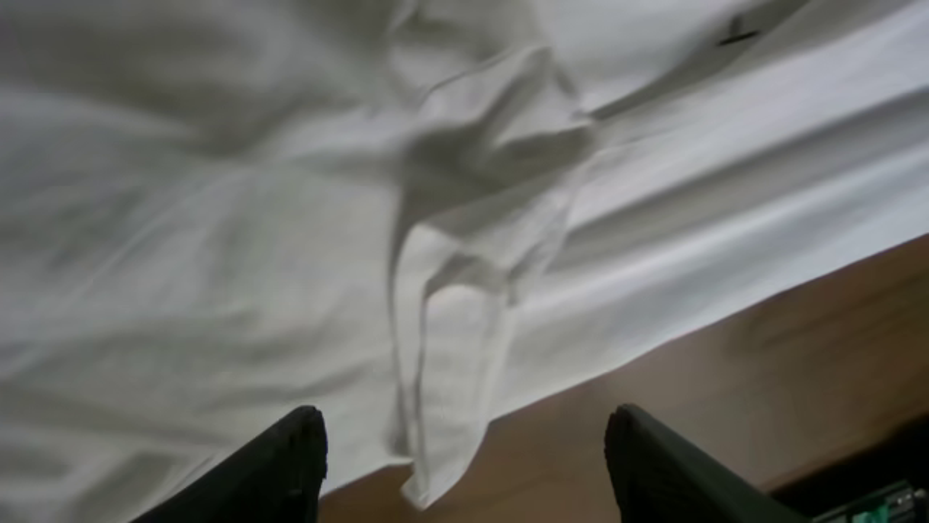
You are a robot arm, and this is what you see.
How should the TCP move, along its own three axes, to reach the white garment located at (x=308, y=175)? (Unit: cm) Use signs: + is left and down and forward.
+4.7, -3.3, +6.8
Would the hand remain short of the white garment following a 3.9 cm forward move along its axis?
yes
